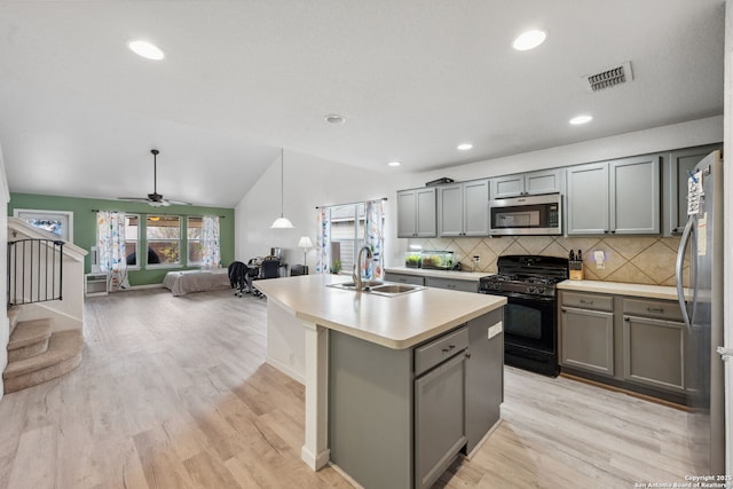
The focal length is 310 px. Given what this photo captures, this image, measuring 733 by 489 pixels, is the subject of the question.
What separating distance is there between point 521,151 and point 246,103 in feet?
10.2

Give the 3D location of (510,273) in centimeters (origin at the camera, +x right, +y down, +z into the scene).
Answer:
(175, 35, 382)

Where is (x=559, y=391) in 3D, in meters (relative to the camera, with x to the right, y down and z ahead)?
(1.73, 1.31, 2.81)

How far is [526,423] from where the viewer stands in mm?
2320

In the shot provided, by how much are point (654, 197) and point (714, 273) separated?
1.71 m

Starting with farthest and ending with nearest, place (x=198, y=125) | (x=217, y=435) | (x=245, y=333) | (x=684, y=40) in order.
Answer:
(x=245, y=333)
(x=198, y=125)
(x=217, y=435)
(x=684, y=40)

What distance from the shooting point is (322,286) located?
114 inches

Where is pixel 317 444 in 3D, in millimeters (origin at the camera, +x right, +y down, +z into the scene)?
(-288, 1187, 1860)

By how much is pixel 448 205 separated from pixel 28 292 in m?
5.60

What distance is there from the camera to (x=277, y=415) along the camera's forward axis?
245cm

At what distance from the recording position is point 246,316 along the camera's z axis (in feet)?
17.8

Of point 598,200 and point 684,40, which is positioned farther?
point 598,200

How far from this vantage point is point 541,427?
2.26 m

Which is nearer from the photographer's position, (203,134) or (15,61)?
(15,61)

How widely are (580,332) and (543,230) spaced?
1.08 meters

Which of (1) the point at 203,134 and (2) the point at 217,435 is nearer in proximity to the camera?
(2) the point at 217,435

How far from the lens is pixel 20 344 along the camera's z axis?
317cm

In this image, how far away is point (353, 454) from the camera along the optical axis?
5.76 ft

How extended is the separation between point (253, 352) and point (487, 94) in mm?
3574

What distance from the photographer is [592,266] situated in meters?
3.40

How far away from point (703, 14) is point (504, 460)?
8.43 ft

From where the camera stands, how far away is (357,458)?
68.1 inches

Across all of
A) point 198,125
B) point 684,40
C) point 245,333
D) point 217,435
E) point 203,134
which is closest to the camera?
point 684,40
